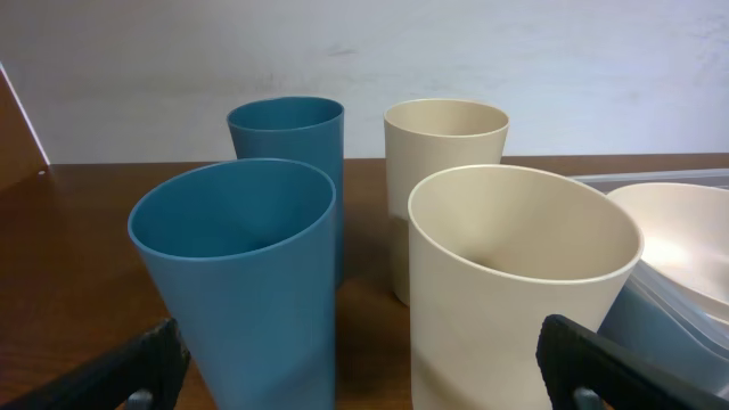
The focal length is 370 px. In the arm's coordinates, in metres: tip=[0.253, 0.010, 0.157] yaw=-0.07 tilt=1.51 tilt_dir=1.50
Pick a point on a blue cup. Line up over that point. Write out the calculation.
Blue cup: at (234, 227)
Going straight down, the gripper lands: below the picture
Error right in the picture ≈ -0.074 m
Error up in the picture ≈ 0.110 m
Picture right, in the arm's axes = (cos(yaw), sin(yaw)) = (cos(-0.07), sin(-0.07)) = (0.998, -0.070)
Picture up, in the arm's axes = (-sin(yaw), cos(yaw)) = (0.070, 0.998)
Move = error right * picture right + error up * picture up = -0.074 * (0.998, -0.070) + 0.110 * (0.070, 0.998) = (-0.066, 0.115) m
Target = tip + move = (0.253, 0.010) + (-0.066, 0.115) = (0.187, 0.125) m
Length of the move = sqrt((-0.066)^2 + 0.115^2) = 0.133 m
Lined up to begin with (within 0.02 m)? 0.133 >= 0.02, so no
